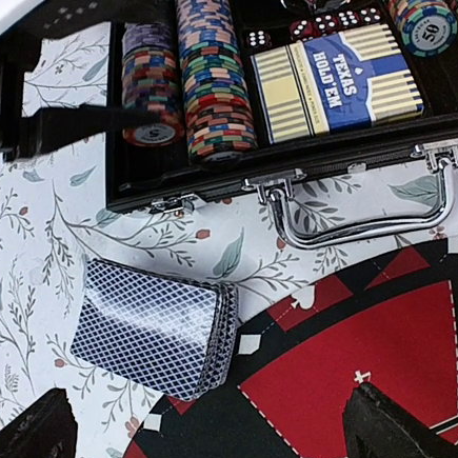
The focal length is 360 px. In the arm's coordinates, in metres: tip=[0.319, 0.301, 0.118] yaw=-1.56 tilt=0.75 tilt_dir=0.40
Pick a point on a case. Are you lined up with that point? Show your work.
Case: at (155, 180)
Spot straight below the gripper: (272, 359)
Error right in the picture ~ -0.054 m
Error up in the picture ~ 0.102 m
Picture right, in the arm's axes = (cos(yaw), sin(yaw)) = (cos(-1.56), sin(-1.56)) = (0.011, -1.000)
Picture up, in the arm's axes = (-sin(yaw), cos(yaw)) = (1.000, 0.011)
Move = error right * picture right + error up * picture up = -0.054 * (0.011, -1.000) + 0.102 * (1.000, 0.011) = (0.101, 0.055) m
Target = tip + move = (0.319, 0.301) + (0.101, 0.055) = (0.420, 0.356) m
Length of the move = sqrt(0.101**2 + 0.055**2) = 0.115 m
Lined up (within 0.02 m)? 0.115 >= 0.02, so no
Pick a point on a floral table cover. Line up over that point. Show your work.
Floral table cover: at (10, 230)
Spot straight below the gripper: (272, 359)
Error right in the picture ~ -0.222 m
Error up in the picture ~ 0.098 m
Picture right, in the arm's axes = (cos(yaw), sin(yaw)) = (cos(-1.56), sin(-1.56)) = (0.011, -1.000)
Picture up, in the arm's axes = (-sin(yaw), cos(yaw)) = (1.000, 0.011)
Move = error right * picture right + error up * picture up = -0.222 * (0.011, -1.000) + 0.098 * (1.000, 0.011) = (0.096, 0.223) m
Target = tip + move = (0.319, 0.301) + (0.096, 0.223) = (0.415, 0.524) m
Length of the move = sqrt(0.096**2 + 0.223**2) = 0.243 m
Lined up already (within 0.02 m)? 0.243 >= 0.02, so no
